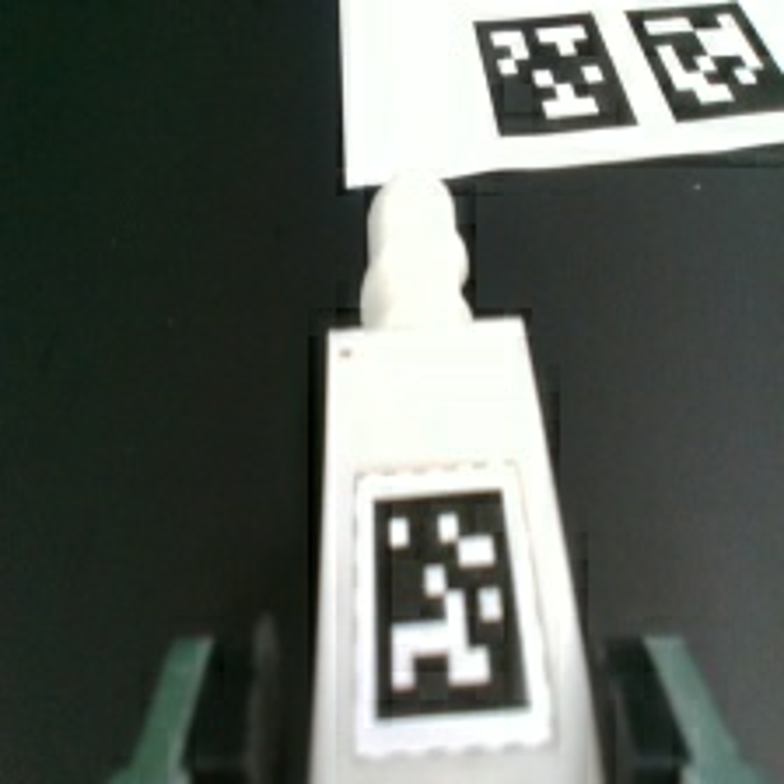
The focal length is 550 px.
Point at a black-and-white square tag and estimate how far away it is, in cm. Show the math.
Pixel: (551, 75)
Edge pixels: (488, 79), (613, 69)
Size in pixels = sqrt((613 - 488)^2 + (79 - 69)^2) = 125 px
Actual size: about 4.7 cm
Distance = focal length * actual size / size in pixels = 550 * 4.7 / 125 = 20.7 cm
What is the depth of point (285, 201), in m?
0.175
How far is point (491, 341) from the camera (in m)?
0.087
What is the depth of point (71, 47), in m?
0.218
